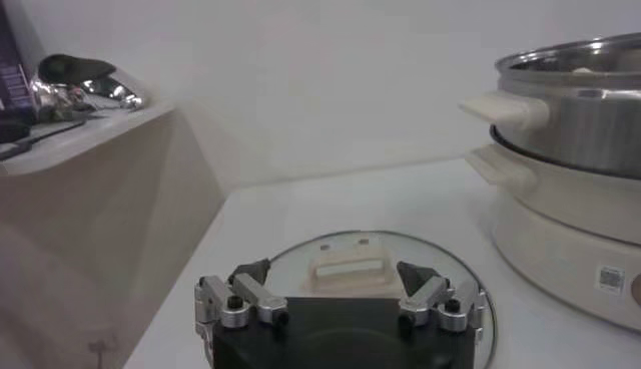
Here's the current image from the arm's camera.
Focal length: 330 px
The distance from the camera to the steamer at <571, 192> is 272 millimetres.
The camera depth at point <185, 34> is 589 millimetres.
Looking through the camera, point <106, 134> is about 459 millimetres away.
The direct distance between point <185, 34> and the steamer at <571, 192> works out to 619 millimetres.
Depth comparison of point <85, 144> and point <104, 198>: the farther is point <104, 198>.
Given point <4, 242> and point <156, 41>, the farther one from the lens is point <4, 242>.
The picture puts point <313, 161> at a depth of 688 millimetres.
